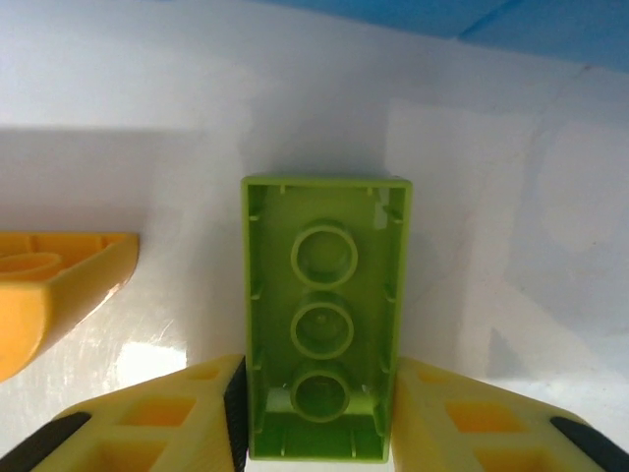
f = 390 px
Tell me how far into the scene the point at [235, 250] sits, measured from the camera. That's 88 mm.
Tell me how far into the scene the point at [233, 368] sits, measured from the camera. That's 82 mm.
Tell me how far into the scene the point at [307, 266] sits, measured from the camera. That's 81 mm.
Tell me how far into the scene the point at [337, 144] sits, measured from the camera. That's 82 mm.
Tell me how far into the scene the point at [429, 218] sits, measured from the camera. That's 86 mm.
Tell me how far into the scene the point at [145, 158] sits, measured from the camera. That's 83 mm.
